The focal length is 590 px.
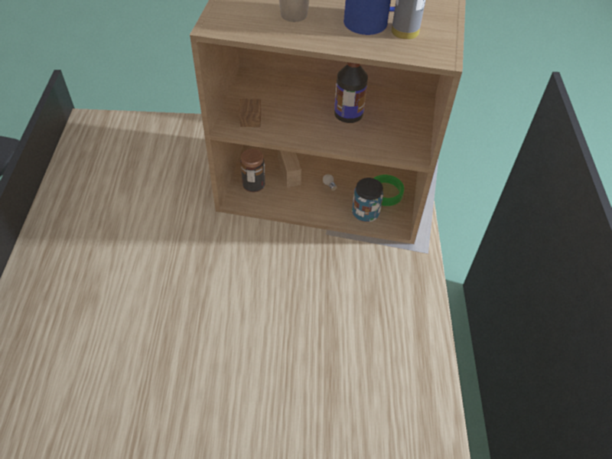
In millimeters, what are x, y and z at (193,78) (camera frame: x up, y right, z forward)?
(857, -636, 3348)

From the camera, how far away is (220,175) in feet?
4.94

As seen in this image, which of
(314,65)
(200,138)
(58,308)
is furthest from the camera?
(200,138)

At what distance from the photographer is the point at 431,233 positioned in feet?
5.04

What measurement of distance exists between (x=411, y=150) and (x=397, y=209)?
263 mm

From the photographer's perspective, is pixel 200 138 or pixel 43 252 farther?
pixel 200 138

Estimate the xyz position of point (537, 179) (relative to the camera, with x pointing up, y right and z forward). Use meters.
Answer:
(0.148, 0.683, 1.741)

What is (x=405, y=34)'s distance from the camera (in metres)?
1.15

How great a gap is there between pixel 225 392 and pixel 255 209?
503mm

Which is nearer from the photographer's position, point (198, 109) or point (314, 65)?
point (314, 65)

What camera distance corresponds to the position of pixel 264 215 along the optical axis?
154.3 cm

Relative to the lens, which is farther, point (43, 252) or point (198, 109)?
point (198, 109)

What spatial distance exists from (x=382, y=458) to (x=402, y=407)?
117 millimetres

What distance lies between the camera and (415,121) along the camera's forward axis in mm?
1399

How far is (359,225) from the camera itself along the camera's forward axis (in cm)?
153.0

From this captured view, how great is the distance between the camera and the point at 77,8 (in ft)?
12.34

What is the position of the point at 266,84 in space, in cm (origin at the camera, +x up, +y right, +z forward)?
(36.1, -9.8, 147.1)

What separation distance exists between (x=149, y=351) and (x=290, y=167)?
0.59 meters

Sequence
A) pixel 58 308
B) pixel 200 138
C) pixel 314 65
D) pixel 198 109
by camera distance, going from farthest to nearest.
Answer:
1. pixel 198 109
2. pixel 200 138
3. pixel 314 65
4. pixel 58 308

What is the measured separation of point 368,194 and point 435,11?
0.45 m

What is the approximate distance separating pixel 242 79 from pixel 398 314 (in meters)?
0.69

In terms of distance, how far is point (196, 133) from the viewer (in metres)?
1.75

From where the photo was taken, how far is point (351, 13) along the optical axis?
114.3cm
